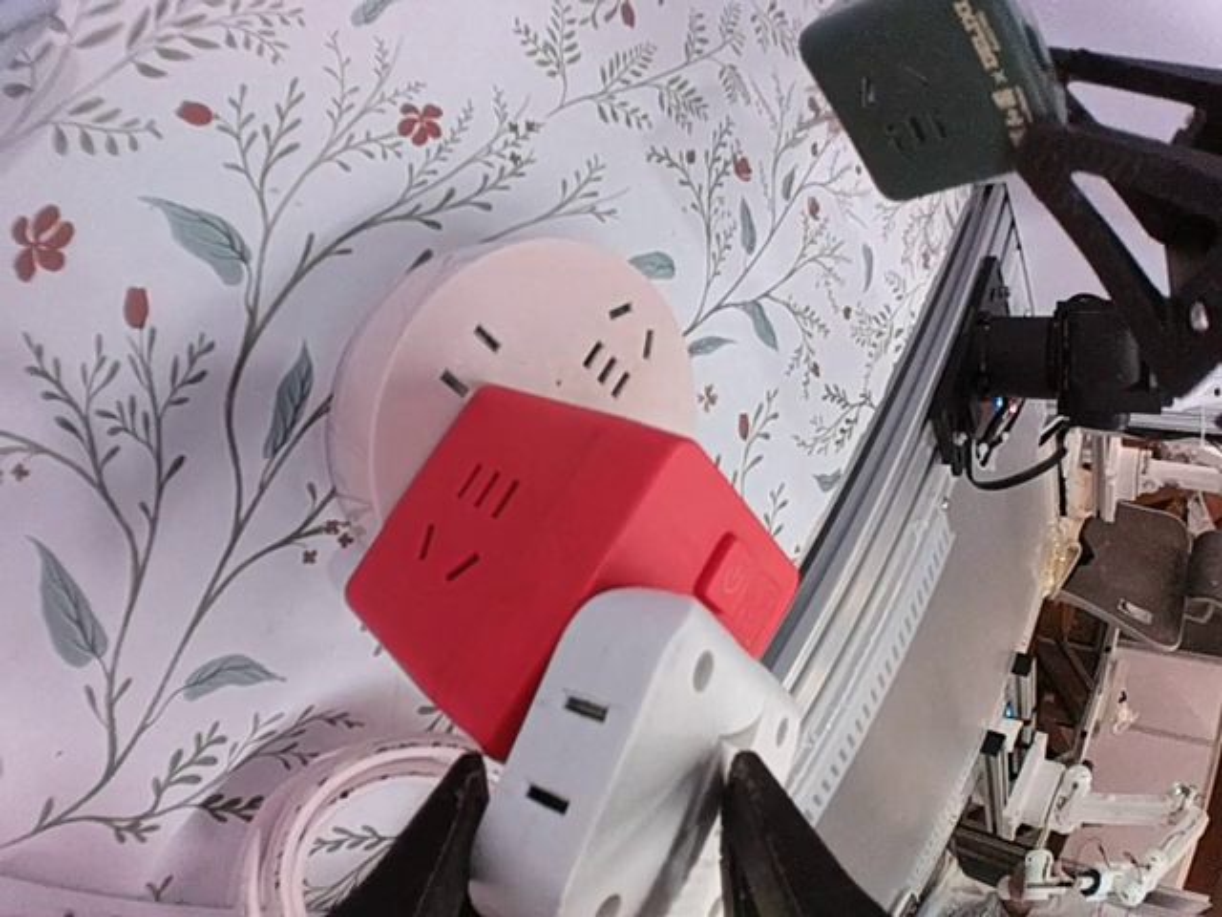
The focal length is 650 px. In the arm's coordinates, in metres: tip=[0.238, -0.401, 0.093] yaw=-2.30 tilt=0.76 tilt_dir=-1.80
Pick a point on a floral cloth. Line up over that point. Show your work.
Floral cloth: pixel (231, 172)
Spot straight below the gripper: (606, 786)
Offset right in the picture ~ -0.039 m
Offset up in the picture ~ 0.116 m
Picture right, in the arm's axes = (cos(yaw), sin(yaw)) = (cos(-2.30), sin(-2.30)) = (-0.666, -0.746)
Picture up, in the arm's axes = (-sin(yaw), cos(yaw)) = (0.746, -0.666)
Move = offset right * picture right + offset up * picture up = -0.039 * (-0.666, -0.746) + 0.116 * (0.746, -0.666) = (0.113, -0.048) m
New position = tip + move = (0.238, -0.401) + (0.113, -0.048) = (0.351, -0.449) m
Distance to move = sqrt(0.113**2 + (-0.048)**2) = 0.123 m
Lined up already (within 0.02 m)? 0.123 >= 0.02, so no
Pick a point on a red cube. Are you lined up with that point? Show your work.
Red cube: pixel (548, 505)
Spot straight below the gripper: (606, 786)
Offset right in the picture ~ 0.004 m
Offset up in the picture ~ 0.042 m
Picture right, in the arm's axes = (cos(yaw), sin(yaw)) = (cos(-2.30), sin(-2.30)) = (-0.666, -0.746)
Picture up, in the arm's axes = (-sin(yaw), cos(yaw)) = (0.746, -0.666)
Move = offset right * picture right + offset up * picture up = 0.004 * (-0.666, -0.746) + 0.042 * (0.746, -0.666) = (0.029, -0.031) m
New position = tip + move = (0.238, -0.401) + (0.029, -0.031) = (0.267, -0.432) m
Distance to move = sqrt(0.029**2 + (-0.031)**2) = 0.042 m
Lined up (within 0.02 m)? 0.042 >= 0.02, so no
